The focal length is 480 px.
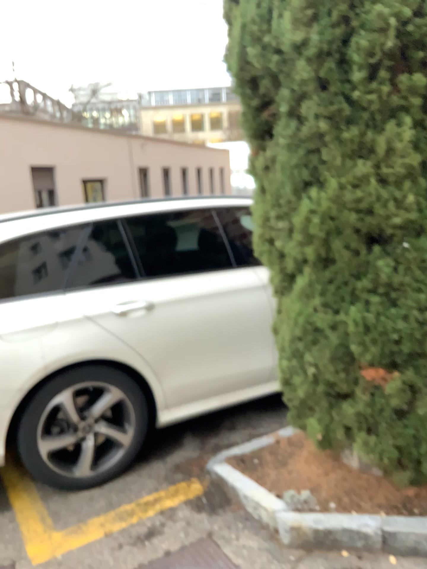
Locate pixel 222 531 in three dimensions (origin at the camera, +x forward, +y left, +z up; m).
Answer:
(2.08, -0.04, -1.09)

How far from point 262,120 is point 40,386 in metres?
1.60

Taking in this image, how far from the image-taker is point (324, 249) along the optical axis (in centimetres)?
176

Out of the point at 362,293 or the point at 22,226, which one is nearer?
the point at 362,293

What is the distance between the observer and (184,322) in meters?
2.64

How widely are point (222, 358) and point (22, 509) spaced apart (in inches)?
50.1

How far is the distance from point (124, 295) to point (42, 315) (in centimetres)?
42

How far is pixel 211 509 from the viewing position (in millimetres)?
2240

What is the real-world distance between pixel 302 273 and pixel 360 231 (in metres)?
0.32

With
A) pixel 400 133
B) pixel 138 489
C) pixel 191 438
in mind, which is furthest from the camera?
pixel 191 438

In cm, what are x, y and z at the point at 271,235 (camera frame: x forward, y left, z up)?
(206, -25, 18)

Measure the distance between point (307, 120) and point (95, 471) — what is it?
2015 mm

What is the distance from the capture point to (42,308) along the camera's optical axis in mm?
2381

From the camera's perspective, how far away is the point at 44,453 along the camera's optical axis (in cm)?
240

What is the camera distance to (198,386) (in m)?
2.75

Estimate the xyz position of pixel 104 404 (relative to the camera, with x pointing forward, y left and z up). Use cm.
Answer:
(251, 56, -66)

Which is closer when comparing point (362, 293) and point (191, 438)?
point (362, 293)

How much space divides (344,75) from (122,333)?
1.59m

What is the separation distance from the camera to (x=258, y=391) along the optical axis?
9.55ft

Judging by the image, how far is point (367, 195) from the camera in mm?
1633

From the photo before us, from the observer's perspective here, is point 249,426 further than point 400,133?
Yes

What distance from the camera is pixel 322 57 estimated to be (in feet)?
5.20

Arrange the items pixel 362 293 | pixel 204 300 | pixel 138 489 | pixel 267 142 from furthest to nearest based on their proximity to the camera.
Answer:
pixel 204 300 > pixel 138 489 > pixel 267 142 > pixel 362 293
